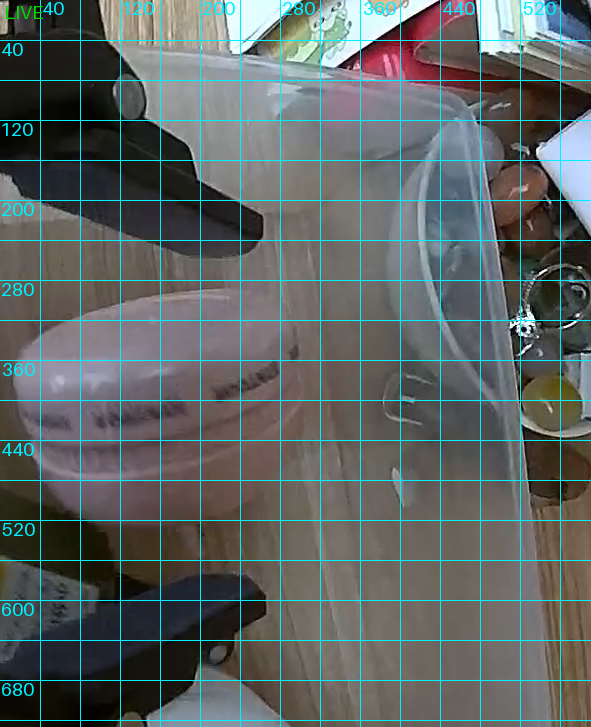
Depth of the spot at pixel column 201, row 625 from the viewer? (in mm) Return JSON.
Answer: {"result_mm": 94}
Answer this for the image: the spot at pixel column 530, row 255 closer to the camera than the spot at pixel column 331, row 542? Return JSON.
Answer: {"result": true}
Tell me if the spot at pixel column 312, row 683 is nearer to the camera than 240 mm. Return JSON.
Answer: {"result": true}
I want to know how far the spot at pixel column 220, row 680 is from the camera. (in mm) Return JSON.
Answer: {"result_mm": 140}
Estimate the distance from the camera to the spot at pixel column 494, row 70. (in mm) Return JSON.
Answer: {"result_mm": 153}
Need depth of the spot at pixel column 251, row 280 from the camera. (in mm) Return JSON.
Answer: {"result_mm": 190}
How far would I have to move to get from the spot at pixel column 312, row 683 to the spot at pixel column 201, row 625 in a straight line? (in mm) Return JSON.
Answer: {"result_mm": 110}
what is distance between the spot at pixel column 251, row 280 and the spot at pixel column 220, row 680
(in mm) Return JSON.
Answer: {"result_mm": 114}
